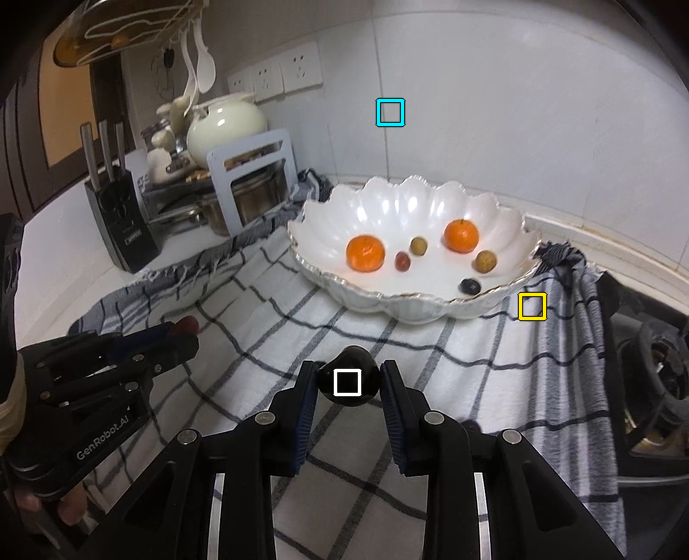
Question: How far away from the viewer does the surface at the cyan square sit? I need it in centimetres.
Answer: About 34.4 cm.

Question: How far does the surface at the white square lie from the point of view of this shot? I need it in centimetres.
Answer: About 11.2 cm.

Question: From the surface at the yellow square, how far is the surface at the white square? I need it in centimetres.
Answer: About 24.0 cm.

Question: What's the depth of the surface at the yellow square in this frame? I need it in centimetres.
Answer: About 24.0 cm.

